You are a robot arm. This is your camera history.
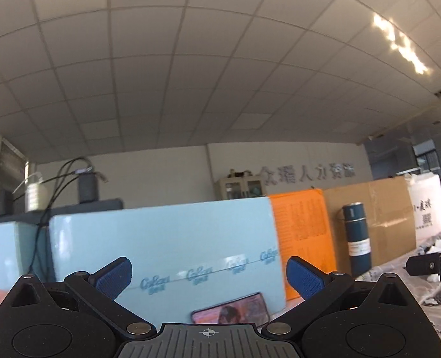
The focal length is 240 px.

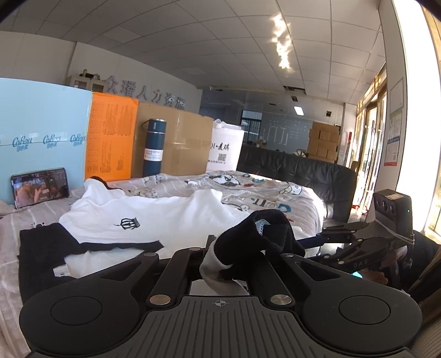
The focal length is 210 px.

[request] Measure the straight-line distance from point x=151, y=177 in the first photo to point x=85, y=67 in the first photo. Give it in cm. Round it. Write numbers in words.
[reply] Two hundred thirty-eight centimetres.
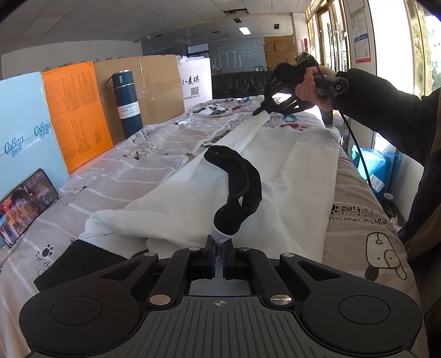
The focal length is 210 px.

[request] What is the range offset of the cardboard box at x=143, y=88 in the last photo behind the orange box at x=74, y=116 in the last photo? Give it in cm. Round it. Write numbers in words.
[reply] Twenty-one centimetres.
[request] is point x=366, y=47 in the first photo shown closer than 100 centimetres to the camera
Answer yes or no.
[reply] No.
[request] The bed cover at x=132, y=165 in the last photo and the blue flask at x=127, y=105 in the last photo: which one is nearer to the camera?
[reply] The bed cover.
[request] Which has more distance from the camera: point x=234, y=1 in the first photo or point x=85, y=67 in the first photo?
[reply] Point x=85, y=67 in the first photo.
